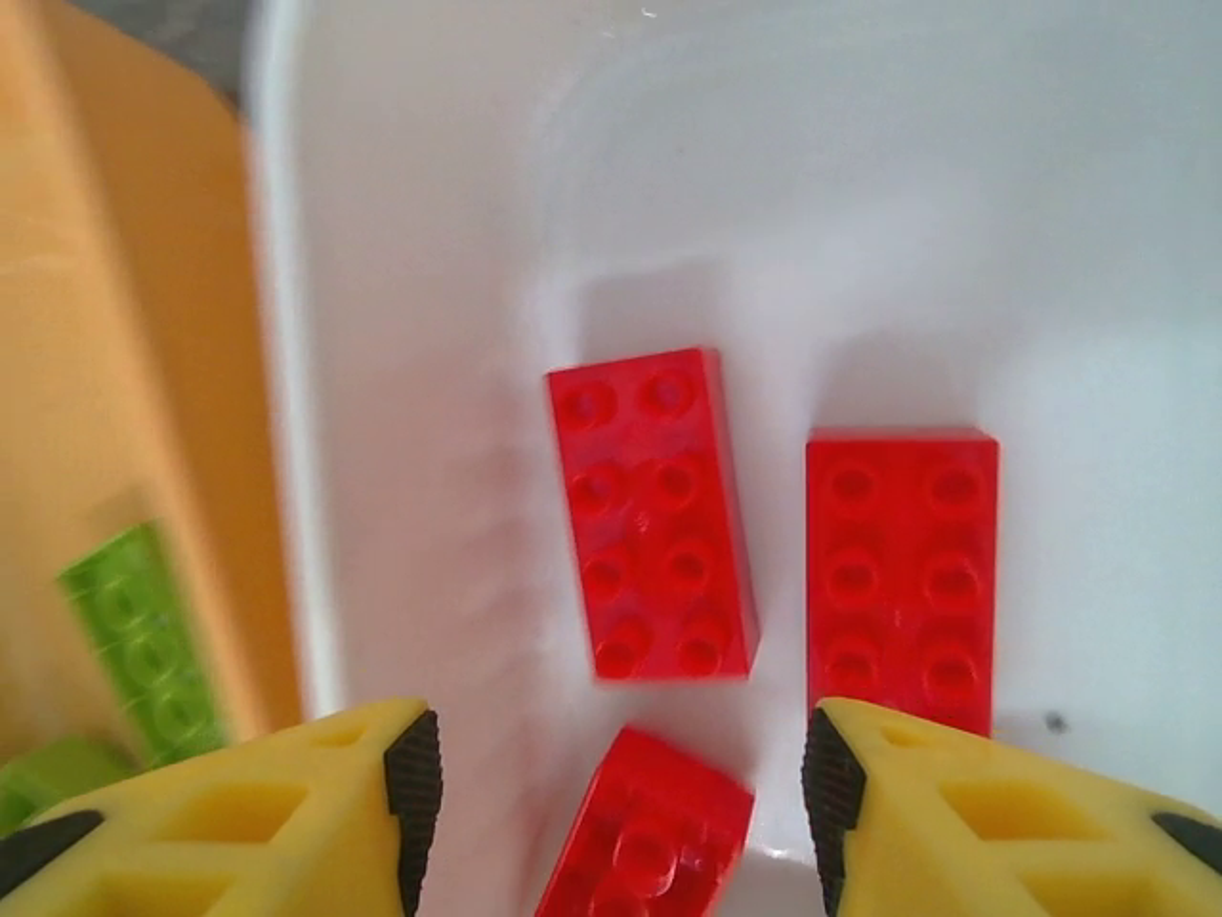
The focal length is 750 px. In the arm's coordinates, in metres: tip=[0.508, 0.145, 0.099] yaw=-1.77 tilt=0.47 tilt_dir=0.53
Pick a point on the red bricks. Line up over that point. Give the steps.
Red bricks: pixel (650, 512)
Where the gripper would land: (707, 612)
Error right in the picture ≈ -0.011 m
Error up in the picture ≈ 0.019 m
Picture right, in the arm's axes = (cos(yaw), sin(yaw)) = (cos(-1.77), sin(-1.77)) = (-0.198, -0.980)
Picture up, in the arm's axes = (-sin(yaw), cos(yaw)) = (0.980, -0.198)
Move = error right × picture right + error up × picture up = -0.011 × (-0.198, -0.980) + 0.019 × (0.980, -0.198) = (0.021, 0.007) m
Target = tip + move = (0.508, 0.145) + (0.021, 0.007) = (0.529, 0.152) m
Length of the move = √(0.021² + 0.007²) = 0.022 m
Lined up before moving (within 0.02 m)? 0.022 ≥ 0.02, so no
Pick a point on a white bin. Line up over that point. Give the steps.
White bin: pixel (382, 191)
Where the gripper would land: (707, 612)
Error right in the picture ≈ -0.048 m
Error up in the picture ≈ 0.074 m
Picture right, in the arm's axes = (cos(yaw), sin(yaw)) = (cos(-1.77), sin(-1.77)) = (-0.198, -0.980)
Picture up, in the arm's axes = (-sin(yaw), cos(yaw)) = (0.980, -0.198)
Move = error right × picture right + error up × picture up = -0.048 × (-0.198, -0.980) + 0.074 × (0.980, -0.198) = (0.082, 0.032) m
Target = tip + move = (0.508, 0.145) + (0.082, 0.032) = (0.590, 0.177) m
Length of the move = √(0.082² + 0.032²) = 0.088 m
Lined up before moving (within 0.02 m)? 0.088 ≥ 0.02, so no
